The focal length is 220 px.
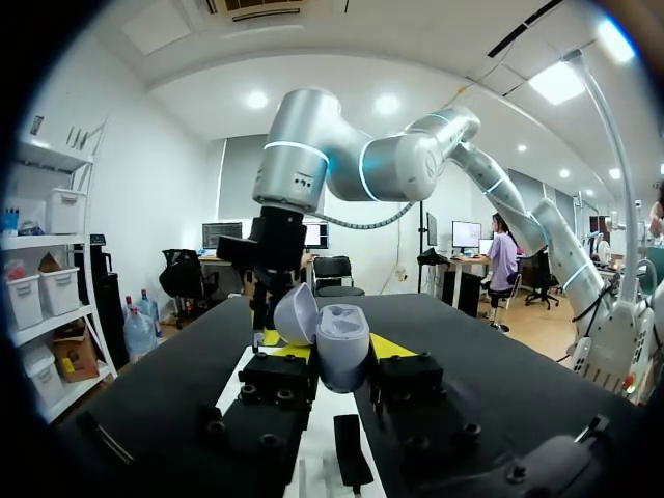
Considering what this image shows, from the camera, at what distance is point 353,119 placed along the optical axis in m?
2.373

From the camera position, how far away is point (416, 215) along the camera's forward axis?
2.973 m

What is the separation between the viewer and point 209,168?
2616 millimetres

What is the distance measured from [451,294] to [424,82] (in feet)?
7.681

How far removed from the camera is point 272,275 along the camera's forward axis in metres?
0.263

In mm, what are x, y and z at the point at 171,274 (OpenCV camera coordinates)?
(-1536, 190, 1524)

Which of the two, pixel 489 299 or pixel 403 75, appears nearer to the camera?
pixel 403 75

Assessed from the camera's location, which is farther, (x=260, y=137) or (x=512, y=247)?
(x=260, y=137)

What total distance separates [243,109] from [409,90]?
184.0 cm

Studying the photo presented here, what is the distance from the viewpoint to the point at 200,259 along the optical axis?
207.0 cm

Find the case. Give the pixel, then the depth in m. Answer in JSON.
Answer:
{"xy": [340, 348], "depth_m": 0.093}

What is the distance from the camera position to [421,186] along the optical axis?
26.1 centimetres

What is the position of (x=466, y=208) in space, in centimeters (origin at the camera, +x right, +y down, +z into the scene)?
(190.0, -69.4, 291.6)

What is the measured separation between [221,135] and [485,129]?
3.574 meters

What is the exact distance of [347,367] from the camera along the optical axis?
0.094m

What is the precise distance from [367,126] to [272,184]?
9.149ft

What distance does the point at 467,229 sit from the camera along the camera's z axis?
257.7 centimetres

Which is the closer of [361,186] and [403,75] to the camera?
[361,186]
